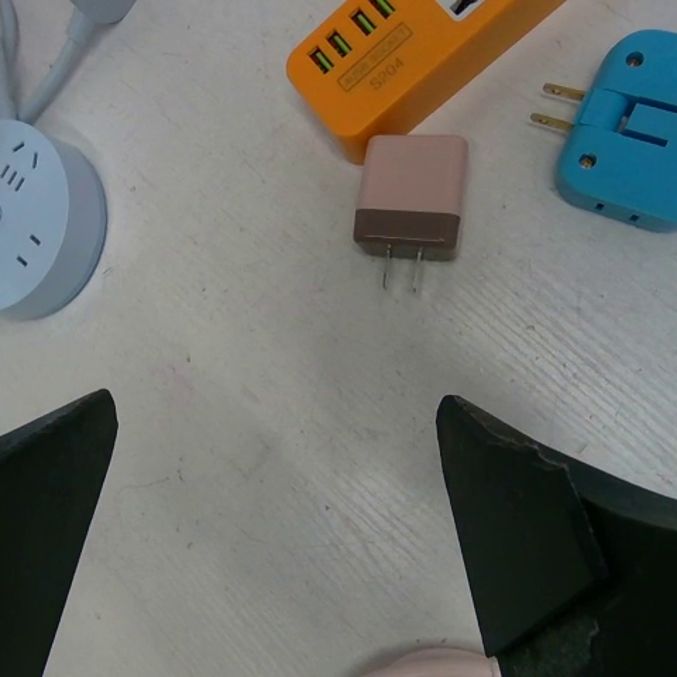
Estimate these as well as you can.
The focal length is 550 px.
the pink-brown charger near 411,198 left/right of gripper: right
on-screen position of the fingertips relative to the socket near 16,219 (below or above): below
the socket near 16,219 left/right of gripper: left
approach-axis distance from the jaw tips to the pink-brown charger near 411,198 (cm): 10
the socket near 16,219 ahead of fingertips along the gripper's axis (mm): 140
